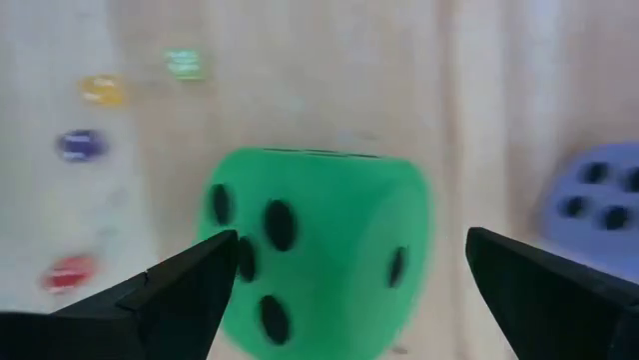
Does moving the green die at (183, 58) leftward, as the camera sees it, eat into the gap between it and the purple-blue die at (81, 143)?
yes
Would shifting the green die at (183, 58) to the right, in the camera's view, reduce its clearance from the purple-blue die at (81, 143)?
no
